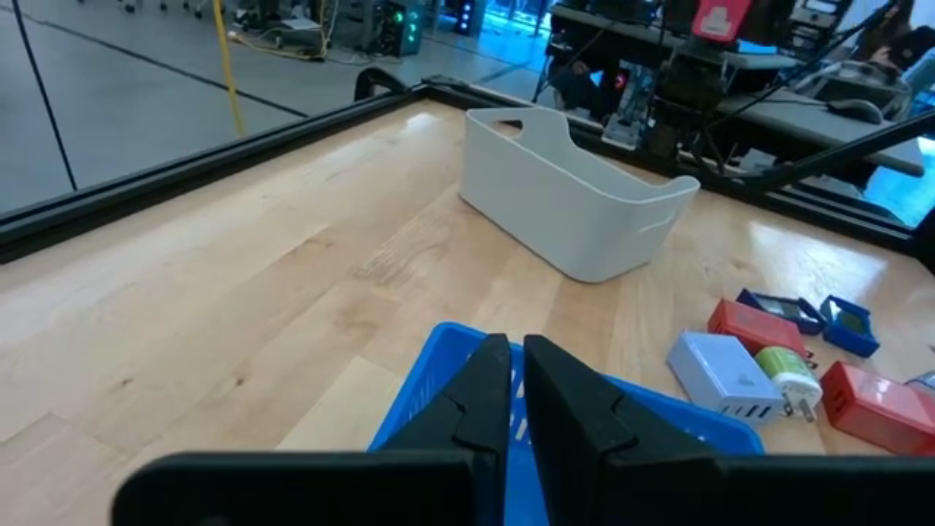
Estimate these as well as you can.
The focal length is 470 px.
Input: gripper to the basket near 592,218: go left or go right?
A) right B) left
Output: A
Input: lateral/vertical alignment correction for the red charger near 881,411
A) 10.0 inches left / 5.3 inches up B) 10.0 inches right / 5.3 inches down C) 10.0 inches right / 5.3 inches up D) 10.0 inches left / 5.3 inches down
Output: B
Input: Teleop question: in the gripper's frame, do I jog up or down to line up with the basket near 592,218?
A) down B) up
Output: A
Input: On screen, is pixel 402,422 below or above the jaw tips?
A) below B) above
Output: A
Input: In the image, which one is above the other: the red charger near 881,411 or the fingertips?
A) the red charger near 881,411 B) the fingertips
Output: B
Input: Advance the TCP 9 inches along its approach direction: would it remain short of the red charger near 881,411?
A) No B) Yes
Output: A
